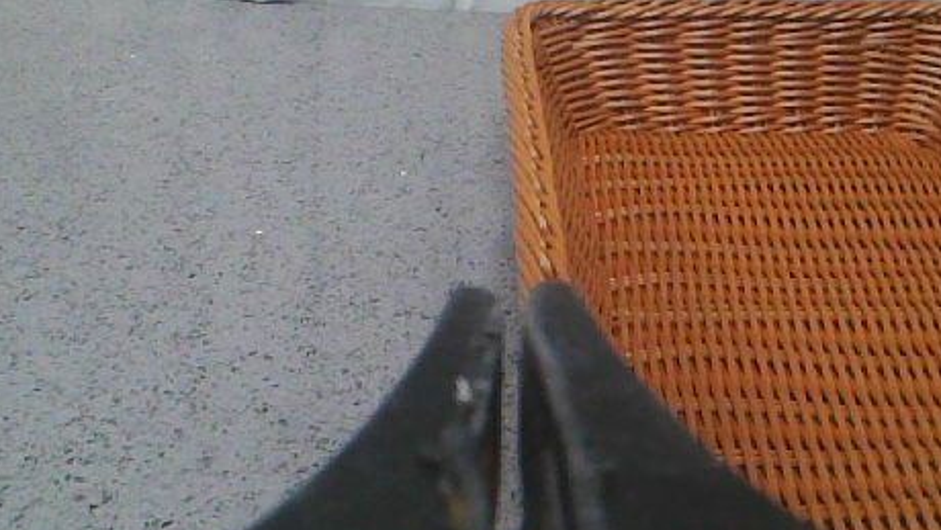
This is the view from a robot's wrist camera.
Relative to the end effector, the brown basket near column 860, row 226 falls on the right.
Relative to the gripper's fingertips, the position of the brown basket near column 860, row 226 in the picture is higher.
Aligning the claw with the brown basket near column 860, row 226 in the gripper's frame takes 0.148 meters to the right and 0.114 meters down.
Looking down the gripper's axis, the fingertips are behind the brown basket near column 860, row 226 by 0.273 meters.
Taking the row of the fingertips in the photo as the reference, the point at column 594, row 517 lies below it.
